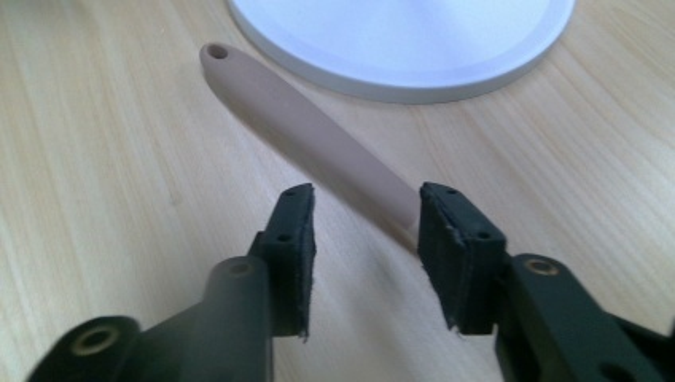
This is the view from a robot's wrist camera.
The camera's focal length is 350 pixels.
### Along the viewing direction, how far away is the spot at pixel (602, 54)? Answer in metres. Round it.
0.19

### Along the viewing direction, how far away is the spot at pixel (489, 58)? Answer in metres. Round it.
0.17

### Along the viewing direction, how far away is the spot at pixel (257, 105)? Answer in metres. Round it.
0.17

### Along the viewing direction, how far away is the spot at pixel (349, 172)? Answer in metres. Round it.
0.16

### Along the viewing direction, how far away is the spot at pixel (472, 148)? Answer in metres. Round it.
0.16

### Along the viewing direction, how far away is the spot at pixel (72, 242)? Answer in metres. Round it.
0.14

